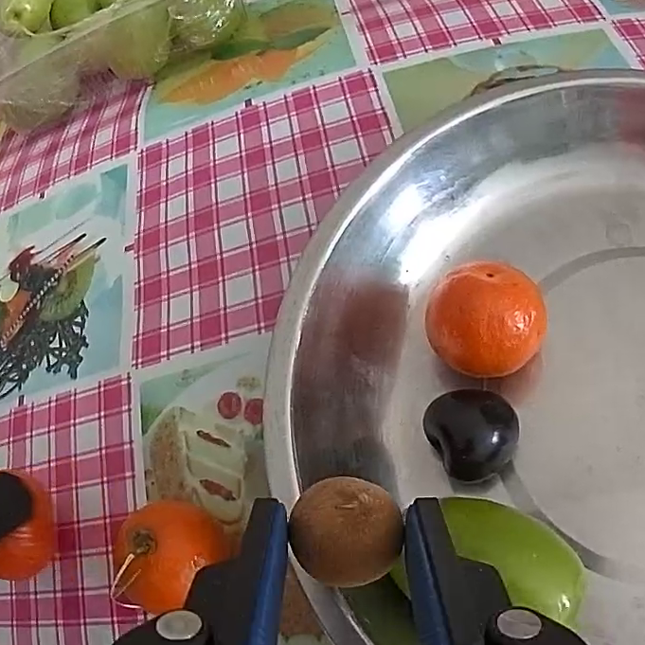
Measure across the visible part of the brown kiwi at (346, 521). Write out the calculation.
Physical size ~ 2.4 cm
Opposite edges: (346, 475), (346, 588)
Size in the image = 588 - 475 = 113 px
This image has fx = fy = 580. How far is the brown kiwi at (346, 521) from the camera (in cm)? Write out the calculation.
Distance from the camera = focal length * physical size / size in the image = 580 * 2.4 / 113 = 12.3 cm
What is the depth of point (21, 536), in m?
0.167
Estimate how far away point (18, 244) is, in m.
0.270
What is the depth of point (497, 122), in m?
0.188
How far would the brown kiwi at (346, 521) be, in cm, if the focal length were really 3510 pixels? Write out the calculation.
Distance from the camera = focal length * physical size / size in the image = 3510 * 2.4 / 113 = 74.5 cm
